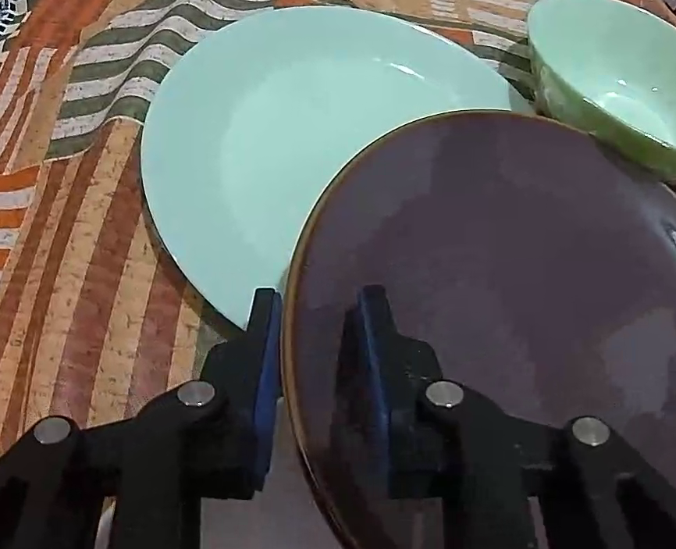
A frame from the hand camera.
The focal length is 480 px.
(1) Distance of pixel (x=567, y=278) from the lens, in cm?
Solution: 16.2
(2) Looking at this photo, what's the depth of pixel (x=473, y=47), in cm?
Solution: 24.6
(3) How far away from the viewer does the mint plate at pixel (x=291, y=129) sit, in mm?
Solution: 196
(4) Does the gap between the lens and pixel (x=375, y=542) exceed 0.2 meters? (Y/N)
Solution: N
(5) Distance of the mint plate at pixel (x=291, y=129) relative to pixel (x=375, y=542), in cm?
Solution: 16.0
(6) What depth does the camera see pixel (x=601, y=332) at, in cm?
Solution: 15.6
